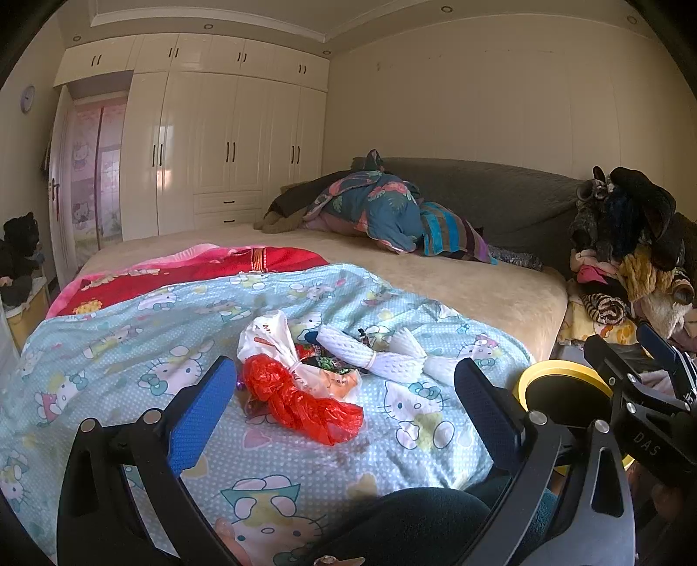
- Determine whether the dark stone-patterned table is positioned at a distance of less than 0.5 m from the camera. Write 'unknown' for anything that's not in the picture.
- unknown
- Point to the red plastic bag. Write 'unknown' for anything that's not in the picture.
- (301, 399)
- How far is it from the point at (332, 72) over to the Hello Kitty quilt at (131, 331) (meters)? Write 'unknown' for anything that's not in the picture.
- 3.71 m
